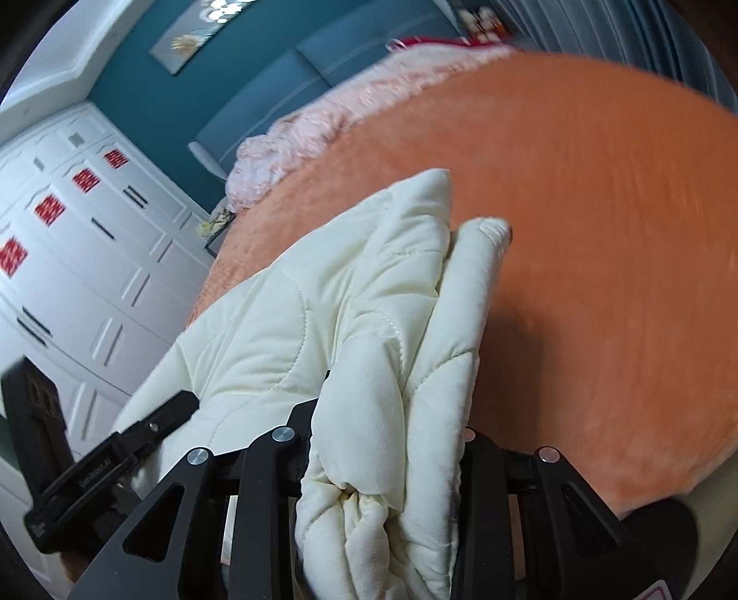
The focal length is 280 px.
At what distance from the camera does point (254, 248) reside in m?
0.832

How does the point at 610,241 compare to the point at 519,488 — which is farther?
the point at 610,241

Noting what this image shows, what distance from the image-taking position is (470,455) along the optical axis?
0.071 meters

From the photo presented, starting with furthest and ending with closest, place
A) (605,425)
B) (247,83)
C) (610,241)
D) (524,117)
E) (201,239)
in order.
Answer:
(201,239) → (247,83) → (524,117) → (610,241) → (605,425)

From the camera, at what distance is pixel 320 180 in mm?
841

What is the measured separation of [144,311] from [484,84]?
1.870m

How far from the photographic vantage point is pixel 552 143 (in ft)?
1.069

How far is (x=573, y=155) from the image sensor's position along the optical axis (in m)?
0.288

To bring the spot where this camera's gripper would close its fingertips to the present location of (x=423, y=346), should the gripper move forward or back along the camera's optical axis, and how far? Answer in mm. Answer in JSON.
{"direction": "back", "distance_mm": 40}

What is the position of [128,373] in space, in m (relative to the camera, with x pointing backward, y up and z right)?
(-1.009, -0.304, -1.194)

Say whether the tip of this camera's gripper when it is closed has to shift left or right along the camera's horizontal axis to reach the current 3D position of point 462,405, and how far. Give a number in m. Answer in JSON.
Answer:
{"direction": "right", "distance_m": 0.025}

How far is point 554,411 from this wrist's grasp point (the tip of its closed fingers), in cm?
14.3

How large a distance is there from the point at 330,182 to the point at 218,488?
821 millimetres

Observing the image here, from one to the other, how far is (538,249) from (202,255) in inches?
83.89

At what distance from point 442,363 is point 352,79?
1602 mm

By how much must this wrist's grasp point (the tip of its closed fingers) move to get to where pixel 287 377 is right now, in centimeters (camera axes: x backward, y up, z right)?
(-0.2, 0.5, -4.1)

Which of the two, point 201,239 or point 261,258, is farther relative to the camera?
point 201,239

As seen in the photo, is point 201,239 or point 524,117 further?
point 201,239

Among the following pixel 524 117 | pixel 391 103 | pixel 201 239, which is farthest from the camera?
pixel 201 239

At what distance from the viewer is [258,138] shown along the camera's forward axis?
4.443 feet

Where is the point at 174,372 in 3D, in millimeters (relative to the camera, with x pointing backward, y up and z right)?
(-169, -44, -142)

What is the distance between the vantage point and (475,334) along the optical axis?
8.7 centimetres

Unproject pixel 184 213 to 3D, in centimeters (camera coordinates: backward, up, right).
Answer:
(-178.3, 75.1, -144.1)

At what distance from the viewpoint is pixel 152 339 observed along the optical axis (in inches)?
48.27

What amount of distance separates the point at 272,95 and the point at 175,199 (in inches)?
43.45

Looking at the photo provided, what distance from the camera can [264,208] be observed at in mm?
1109

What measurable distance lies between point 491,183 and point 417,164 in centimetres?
21.5
